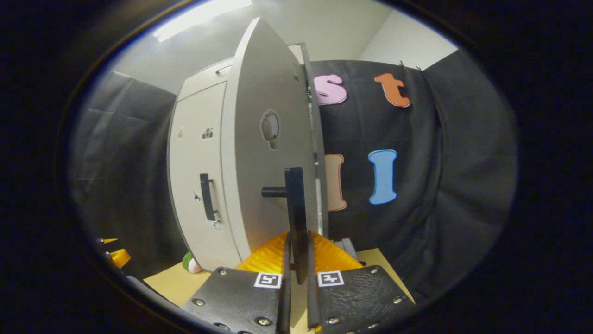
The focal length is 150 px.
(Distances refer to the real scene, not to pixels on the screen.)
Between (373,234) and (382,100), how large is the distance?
883 millimetres

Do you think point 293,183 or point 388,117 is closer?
point 293,183

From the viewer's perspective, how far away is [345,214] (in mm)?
708

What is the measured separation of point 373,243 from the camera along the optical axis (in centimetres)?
71.4

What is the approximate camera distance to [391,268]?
19.11 inches

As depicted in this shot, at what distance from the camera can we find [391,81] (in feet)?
2.151

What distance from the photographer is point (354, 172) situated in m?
0.690

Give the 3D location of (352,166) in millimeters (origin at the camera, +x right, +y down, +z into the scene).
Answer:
(270, -24, 690)

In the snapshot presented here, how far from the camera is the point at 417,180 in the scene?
64.6 cm

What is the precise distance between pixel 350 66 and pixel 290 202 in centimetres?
104.5

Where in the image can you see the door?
[259, 162]

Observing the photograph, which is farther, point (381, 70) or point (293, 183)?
point (381, 70)

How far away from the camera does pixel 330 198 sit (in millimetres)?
705

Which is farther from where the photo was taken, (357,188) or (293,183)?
(357,188)

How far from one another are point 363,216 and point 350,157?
0.363m

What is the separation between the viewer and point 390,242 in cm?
70.0

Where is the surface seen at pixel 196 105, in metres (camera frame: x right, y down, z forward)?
(-0.158, -0.115, 0.171)

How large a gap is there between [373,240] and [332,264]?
33.91 inches

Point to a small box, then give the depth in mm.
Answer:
[345, 246], 503 mm
